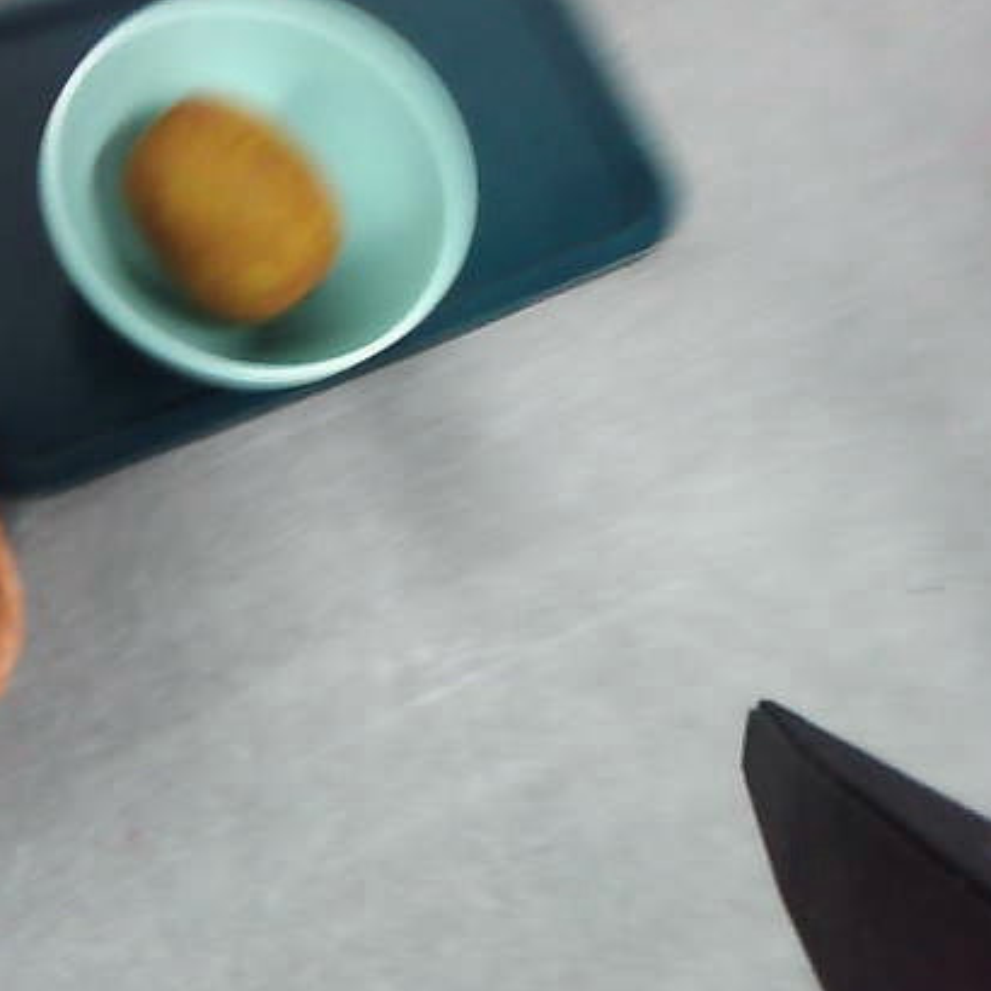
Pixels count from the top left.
Suppose the robot wants the mint-green bowl at pixel column 291, row 51 to leave its view as fast as possible. Should it rotate the camera left or right?
Answer:
right
If this photo were rotated 90 degrees clockwise, would the mint-green bowl at pixel column 291, row 51 end up nearer the top or bottom?
Answer:
top
